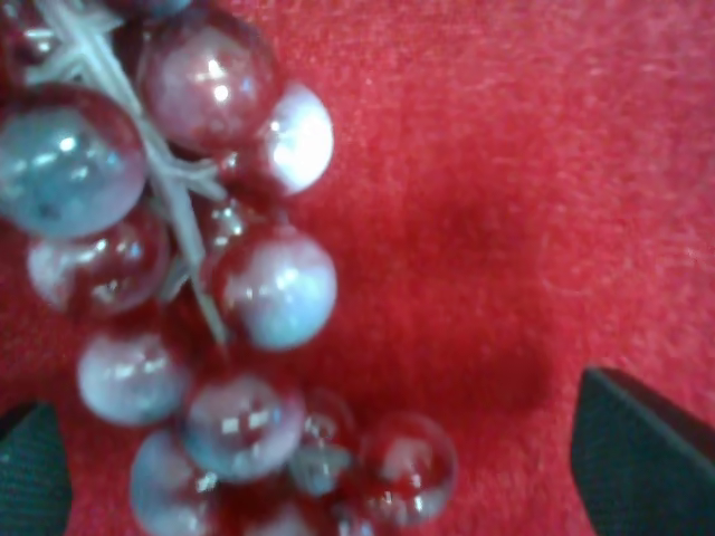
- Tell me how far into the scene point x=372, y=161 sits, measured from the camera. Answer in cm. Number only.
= 11.6
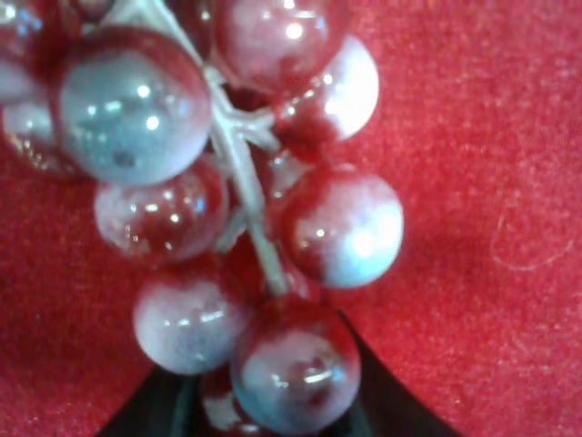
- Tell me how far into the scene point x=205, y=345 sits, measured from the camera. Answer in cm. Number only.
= 8.9
